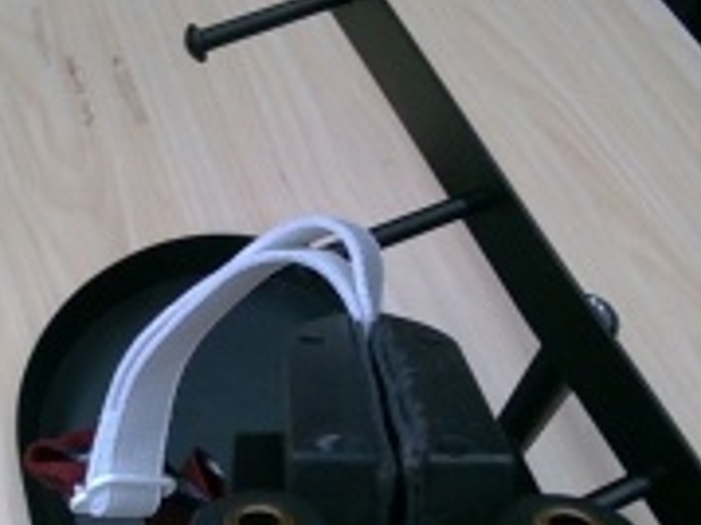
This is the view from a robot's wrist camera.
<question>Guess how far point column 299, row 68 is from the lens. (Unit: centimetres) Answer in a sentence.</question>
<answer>Relative to the camera, point column 299, row 68 sits at a depth of 46.2 centimetres.</answer>
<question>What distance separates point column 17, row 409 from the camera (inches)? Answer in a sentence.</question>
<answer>The camera sees point column 17, row 409 at a depth of 12.3 inches.</answer>
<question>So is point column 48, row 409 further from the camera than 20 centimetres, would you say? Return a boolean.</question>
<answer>True</answer>
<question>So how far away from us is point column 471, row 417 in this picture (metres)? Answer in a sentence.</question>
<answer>From where the picture was taken, point column 471, row 417 is about 0.081 metres away.</answer>
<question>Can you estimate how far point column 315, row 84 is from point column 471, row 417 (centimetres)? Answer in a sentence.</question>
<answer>Point column 471, row 417 and point column 315, row 84 are 39.3 centimetres apart.</answer>
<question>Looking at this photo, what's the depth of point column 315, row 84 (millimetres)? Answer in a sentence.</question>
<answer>Measured from the camera, point column 315, row 84 is 457 millimetres away.</answer>
